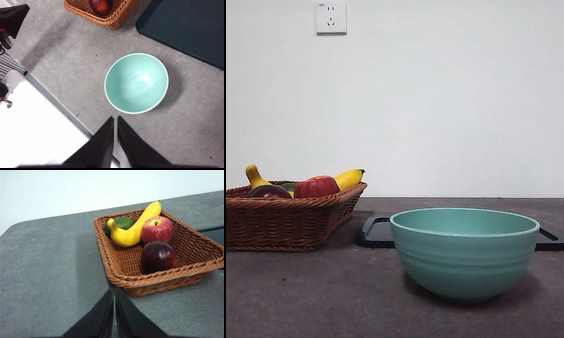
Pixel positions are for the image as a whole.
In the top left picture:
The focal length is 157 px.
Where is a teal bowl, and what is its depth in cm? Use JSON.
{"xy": [136, 82], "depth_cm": 34.4}
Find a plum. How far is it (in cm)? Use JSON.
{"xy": [101, 5], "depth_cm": 40.2}
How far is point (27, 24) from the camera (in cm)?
56.6
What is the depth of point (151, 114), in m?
0.315
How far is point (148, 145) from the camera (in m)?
0.081
